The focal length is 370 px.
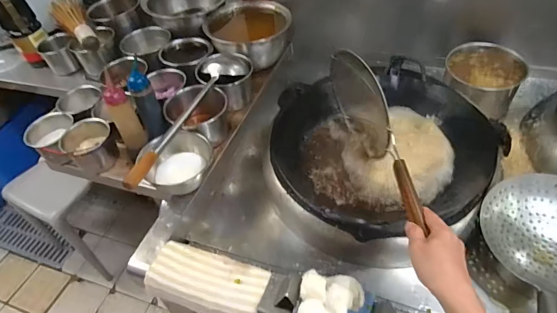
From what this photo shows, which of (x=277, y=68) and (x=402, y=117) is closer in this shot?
(x=402, y=117)

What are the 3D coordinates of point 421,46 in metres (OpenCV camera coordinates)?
(0.512, -0.393, 1.319)

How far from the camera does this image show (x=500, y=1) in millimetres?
1302

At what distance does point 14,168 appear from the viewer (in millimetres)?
1710

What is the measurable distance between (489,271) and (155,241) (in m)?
0.70

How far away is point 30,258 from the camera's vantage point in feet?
6.01

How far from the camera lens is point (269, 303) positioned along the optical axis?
0.66 metres

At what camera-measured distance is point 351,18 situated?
1503 mm

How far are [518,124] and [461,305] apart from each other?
76.5 centimetres

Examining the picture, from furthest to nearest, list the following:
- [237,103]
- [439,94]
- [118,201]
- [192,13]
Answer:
[118,201]
[192,13]
[237,103]
[439,94]

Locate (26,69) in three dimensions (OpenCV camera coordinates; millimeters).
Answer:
(-940, -326, 1380)

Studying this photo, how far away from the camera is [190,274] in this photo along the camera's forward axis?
2.427ft

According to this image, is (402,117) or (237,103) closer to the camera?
(402,117)

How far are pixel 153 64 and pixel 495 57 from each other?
3.249 ft

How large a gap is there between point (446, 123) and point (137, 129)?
0.74 m

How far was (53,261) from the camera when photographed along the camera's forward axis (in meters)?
1.78

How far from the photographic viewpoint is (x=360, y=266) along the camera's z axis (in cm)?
76.6

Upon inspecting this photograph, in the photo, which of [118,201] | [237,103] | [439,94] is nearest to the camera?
[439,94]

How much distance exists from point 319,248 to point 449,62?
2.065 ft

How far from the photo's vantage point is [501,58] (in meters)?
1.00

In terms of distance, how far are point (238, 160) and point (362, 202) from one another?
0.40 meters

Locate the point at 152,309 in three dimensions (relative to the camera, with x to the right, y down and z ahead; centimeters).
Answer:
(-53.3, 64.7, 156.4)

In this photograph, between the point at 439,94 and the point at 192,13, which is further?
the point at 192,13
